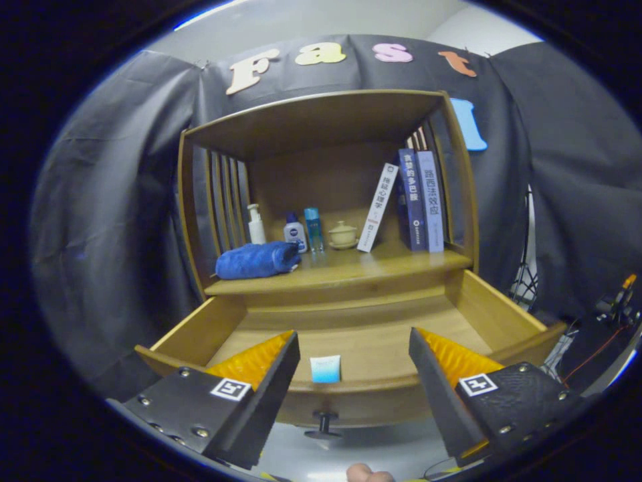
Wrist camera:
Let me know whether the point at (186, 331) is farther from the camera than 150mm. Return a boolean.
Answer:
true
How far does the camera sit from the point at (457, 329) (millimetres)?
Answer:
Depth: 298mm.
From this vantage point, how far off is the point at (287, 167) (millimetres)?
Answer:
Around 685mm.
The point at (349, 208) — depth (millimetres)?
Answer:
The depth is 686mm.
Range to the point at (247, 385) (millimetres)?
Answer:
67mm, roughly.
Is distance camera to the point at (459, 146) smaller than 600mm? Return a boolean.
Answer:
true
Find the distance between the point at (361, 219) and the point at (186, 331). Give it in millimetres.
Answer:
About 591mm, straight-line.
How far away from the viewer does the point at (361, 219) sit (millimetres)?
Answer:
Roughly 687mm.
